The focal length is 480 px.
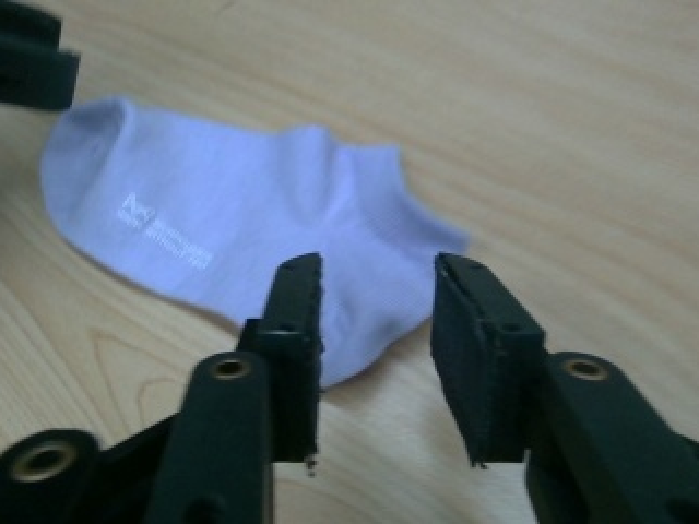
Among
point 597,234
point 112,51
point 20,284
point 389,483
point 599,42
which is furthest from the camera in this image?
point 112,51

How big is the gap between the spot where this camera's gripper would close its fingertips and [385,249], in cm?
4.7

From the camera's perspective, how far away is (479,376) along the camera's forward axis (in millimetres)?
78

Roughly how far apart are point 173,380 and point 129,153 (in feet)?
0.320

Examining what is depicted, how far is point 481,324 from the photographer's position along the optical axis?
7.7 centimetres

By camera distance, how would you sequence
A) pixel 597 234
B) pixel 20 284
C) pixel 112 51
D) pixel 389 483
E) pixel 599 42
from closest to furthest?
pixel 389 483 → pixel 597 234 → pixel 20 284 → pixel 599 42 → pixel 112 51

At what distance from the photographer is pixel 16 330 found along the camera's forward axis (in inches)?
6.61

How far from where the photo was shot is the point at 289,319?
0.253 feet

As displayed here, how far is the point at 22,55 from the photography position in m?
0.162

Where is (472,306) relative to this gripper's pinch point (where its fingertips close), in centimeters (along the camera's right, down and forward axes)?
(1.5, 0.1, -3.0)

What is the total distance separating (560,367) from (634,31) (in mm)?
205

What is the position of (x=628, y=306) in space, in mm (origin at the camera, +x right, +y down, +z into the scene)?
(84, 13, 144)

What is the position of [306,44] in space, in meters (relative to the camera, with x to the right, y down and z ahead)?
(-0.021, -0.109, 0.237)

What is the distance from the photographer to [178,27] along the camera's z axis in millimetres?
263

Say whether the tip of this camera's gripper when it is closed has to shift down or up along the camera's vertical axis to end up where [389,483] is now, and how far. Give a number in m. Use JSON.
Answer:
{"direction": "down", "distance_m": 0.053}

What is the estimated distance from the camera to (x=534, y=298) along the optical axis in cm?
14.9

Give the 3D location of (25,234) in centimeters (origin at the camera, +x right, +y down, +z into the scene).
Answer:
(-13.5, -1.1, 19.4)

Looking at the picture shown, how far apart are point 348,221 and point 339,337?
44mm

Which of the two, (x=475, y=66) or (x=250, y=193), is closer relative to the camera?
(x=250, y=193)

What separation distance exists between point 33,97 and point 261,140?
0.085 meters

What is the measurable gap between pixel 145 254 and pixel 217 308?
0.040 m

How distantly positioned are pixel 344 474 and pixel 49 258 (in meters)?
0.143

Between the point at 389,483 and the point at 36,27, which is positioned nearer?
the point at 389,483

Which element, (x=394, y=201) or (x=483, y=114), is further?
(x=483, y=114)

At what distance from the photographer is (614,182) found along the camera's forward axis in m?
0.169

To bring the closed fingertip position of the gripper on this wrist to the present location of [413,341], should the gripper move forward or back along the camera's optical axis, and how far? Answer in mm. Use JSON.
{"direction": "forward", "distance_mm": 34}

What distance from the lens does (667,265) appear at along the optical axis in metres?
0.150
